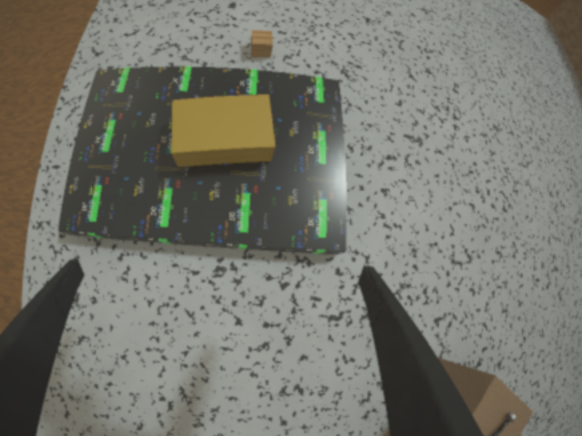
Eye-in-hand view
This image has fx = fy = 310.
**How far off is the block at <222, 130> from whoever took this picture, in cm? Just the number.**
19.9

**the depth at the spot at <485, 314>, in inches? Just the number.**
10.5

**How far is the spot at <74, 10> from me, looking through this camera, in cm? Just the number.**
91.3

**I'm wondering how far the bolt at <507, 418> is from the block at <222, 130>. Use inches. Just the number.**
12.3

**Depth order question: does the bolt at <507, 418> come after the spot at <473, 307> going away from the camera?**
no

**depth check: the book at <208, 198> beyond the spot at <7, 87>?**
no

